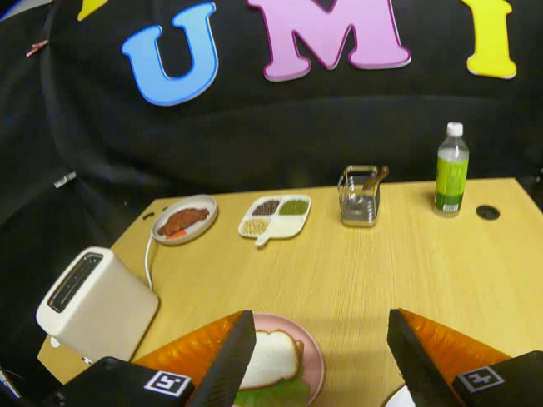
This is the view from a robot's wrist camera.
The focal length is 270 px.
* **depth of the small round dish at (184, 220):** 28.4 in
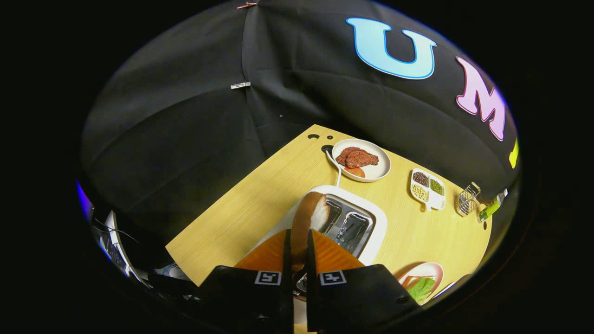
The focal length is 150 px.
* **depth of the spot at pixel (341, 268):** 3.0 in
